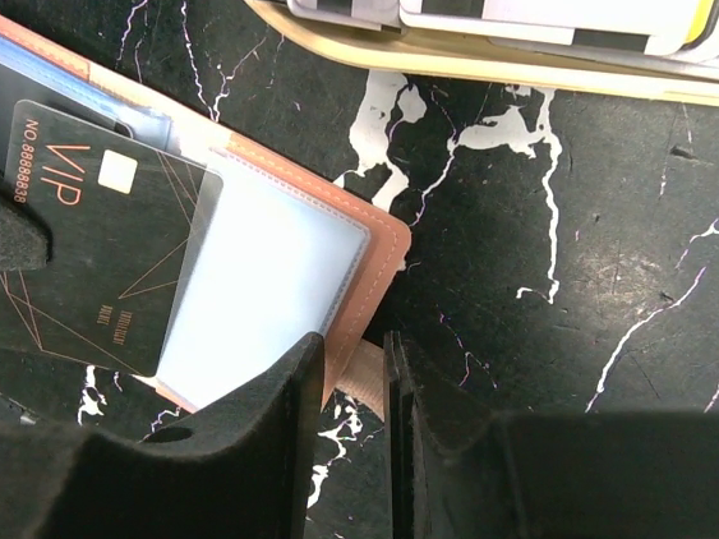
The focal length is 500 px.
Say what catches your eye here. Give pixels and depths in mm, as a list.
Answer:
- tan tray (482,67): 81 mm
- black credit card (100,261): 157 mm

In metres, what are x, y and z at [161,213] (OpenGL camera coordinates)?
(-0.058, 0.016, -0.151)

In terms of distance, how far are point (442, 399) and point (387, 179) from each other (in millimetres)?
67

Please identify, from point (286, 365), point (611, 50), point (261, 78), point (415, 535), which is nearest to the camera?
point (415, 535)

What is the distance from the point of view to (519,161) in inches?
4.90

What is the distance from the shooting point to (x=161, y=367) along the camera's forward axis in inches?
7.11

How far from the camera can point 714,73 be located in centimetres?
9.0

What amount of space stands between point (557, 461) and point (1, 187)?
0.524 ft

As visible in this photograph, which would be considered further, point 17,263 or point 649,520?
point 17,263

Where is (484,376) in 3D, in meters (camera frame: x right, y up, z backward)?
(0.038, -0.032, -0.150)

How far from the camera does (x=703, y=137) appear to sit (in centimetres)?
11.1

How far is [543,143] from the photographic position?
0.12m

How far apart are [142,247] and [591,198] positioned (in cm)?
12.9

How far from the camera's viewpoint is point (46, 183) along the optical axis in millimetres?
142

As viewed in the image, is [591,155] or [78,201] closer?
[591,155]

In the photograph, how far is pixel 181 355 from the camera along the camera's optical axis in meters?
0.18

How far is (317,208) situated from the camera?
0.14 m

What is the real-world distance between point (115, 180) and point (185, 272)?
0.111ft
